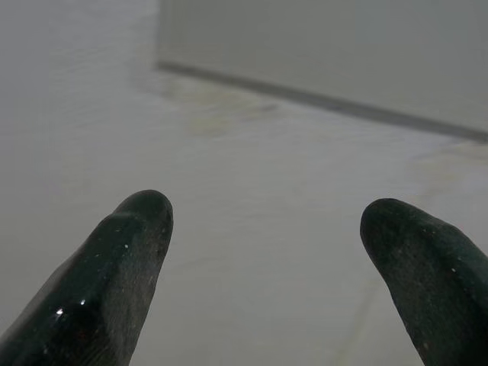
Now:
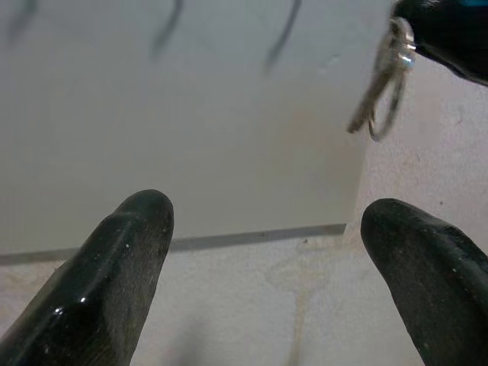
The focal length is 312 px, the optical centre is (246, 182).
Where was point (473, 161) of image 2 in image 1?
out of view
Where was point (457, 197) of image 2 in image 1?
out of view
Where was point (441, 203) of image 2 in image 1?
out of view
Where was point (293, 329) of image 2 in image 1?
hidden
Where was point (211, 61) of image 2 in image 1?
out of view
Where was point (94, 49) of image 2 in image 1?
out of view
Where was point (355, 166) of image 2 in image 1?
out of view
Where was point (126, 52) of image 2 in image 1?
out of view
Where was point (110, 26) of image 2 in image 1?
out of view
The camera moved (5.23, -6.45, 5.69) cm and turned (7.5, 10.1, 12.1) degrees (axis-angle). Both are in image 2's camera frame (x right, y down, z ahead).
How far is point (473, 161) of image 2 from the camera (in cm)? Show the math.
Match in image 1: out of view, so can't triangulate
Depth by eye ≈ 26.0 cm
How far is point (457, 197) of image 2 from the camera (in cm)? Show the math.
Match in image 1: out of view, so can't triangulate
Depth by eye ≈ 27.1 cm
